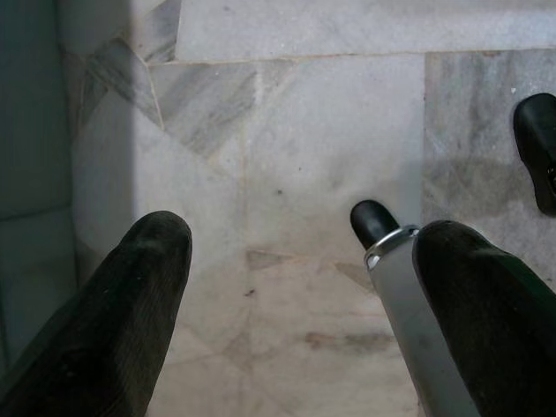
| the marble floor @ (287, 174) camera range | 24.9 in |
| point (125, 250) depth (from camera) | 3.0 in |
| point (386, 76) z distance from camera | 23.0 in |
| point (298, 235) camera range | 25.4 in |
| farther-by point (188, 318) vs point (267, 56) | 4.1 in |
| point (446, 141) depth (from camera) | 23.1 in |
